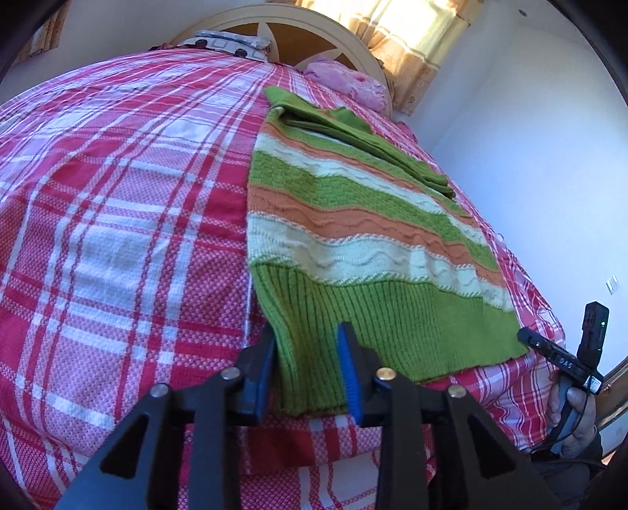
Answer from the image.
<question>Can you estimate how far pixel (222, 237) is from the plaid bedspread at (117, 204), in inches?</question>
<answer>2.8 in</answer>
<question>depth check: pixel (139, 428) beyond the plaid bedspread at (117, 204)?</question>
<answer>no</answer>
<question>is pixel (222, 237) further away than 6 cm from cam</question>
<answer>yes</answer>
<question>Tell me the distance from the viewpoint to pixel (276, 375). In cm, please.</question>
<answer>9.0 cm</answer>
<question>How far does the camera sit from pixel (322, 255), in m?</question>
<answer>0.152 m</answer>
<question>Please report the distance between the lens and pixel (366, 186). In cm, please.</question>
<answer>22.9 cm</answer>
